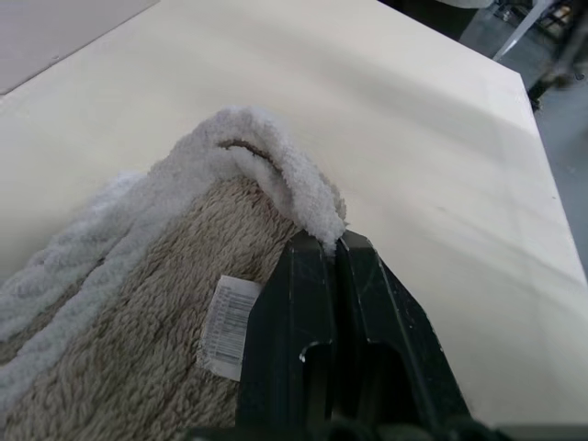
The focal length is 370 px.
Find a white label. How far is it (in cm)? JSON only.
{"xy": [221, 346], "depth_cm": 8.5}
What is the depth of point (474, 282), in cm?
23.4
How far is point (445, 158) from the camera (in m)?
0.321
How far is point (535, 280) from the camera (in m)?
0.258
